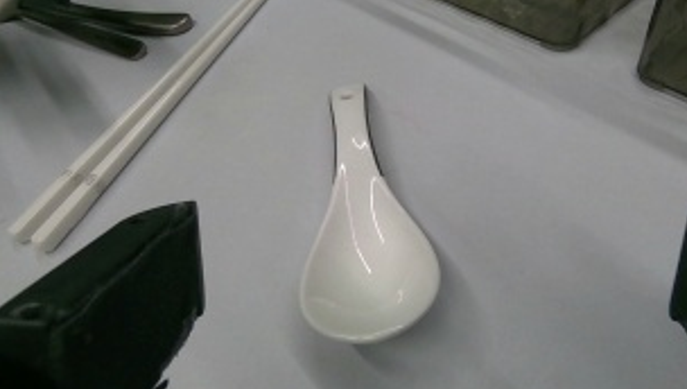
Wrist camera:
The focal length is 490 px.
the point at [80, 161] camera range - 9.3 inches
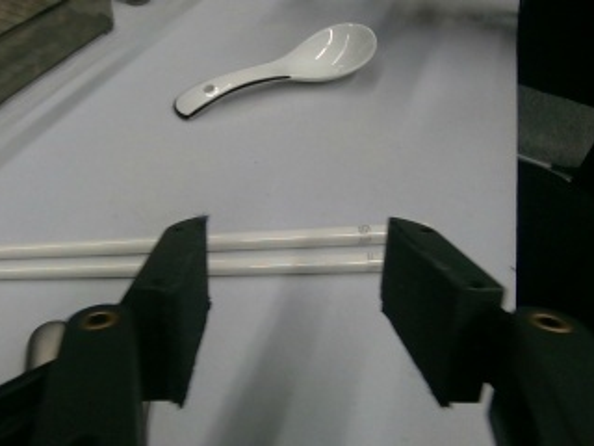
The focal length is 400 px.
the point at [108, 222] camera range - 6.6 inches
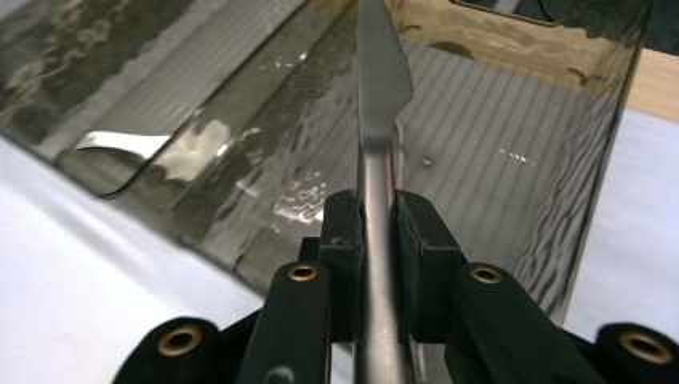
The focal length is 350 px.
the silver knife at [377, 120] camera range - 5.9 inches
